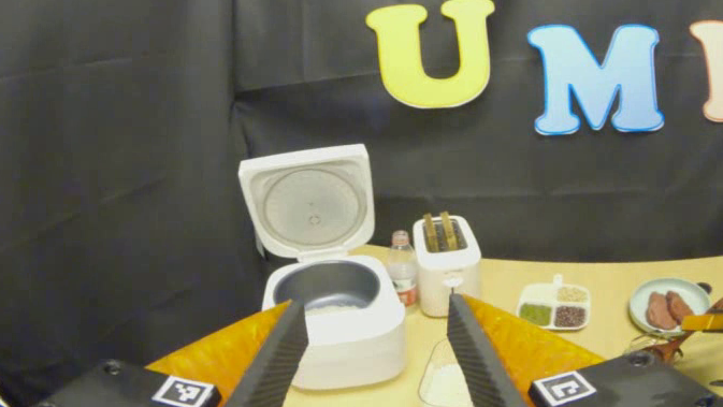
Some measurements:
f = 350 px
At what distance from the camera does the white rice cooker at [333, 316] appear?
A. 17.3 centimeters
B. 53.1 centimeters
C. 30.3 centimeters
B
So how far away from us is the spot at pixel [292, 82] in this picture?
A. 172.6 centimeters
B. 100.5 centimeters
B
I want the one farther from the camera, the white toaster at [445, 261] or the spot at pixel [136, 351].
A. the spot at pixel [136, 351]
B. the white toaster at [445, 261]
A
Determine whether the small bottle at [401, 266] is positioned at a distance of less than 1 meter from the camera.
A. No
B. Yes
B
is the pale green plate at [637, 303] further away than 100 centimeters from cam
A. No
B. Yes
A
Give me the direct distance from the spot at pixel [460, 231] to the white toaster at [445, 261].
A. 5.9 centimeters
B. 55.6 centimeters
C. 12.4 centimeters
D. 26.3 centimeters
C
